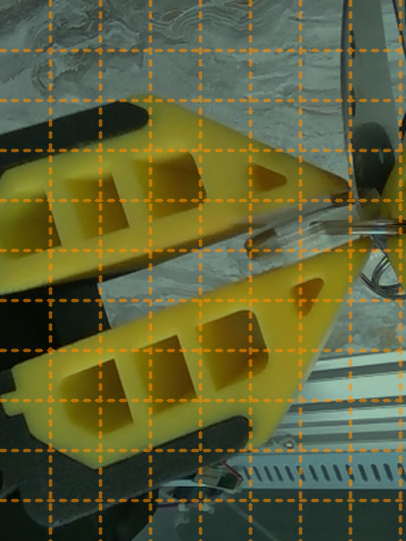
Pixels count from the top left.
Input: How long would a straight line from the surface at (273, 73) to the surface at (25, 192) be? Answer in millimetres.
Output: They're about 283 millimeters apart.
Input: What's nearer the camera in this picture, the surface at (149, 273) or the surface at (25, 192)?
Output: It looks like the surface at (25, 192) is nearer.
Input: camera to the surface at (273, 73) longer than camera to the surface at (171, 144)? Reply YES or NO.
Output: YES
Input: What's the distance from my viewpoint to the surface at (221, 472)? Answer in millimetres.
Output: It's 507 millimeters away.
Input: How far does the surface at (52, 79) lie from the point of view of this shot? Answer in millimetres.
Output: The depth is 406 millimeters.
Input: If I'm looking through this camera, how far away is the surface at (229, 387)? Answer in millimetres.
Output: Depth: 85 millimeters.
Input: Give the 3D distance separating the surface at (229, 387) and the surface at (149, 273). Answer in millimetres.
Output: Around 368 millimeters.
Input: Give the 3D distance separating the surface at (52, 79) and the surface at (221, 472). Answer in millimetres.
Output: That's roughly 373 millimeters.
